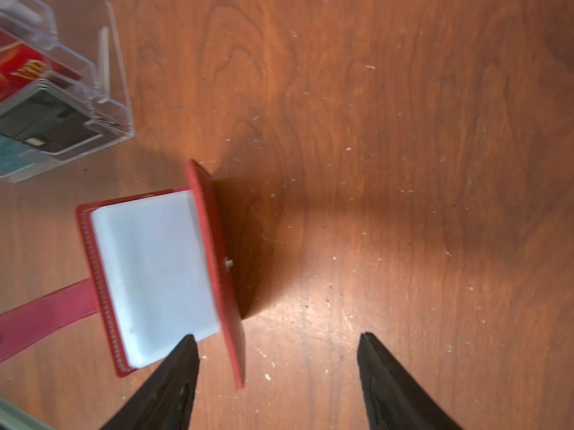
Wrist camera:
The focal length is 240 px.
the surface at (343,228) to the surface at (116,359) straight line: 15.6 cm
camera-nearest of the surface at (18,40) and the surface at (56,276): the surface at (18,40)
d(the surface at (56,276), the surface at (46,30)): 23.0 cm
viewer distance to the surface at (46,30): 14.8 cm
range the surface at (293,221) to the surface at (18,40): 20.2 cm
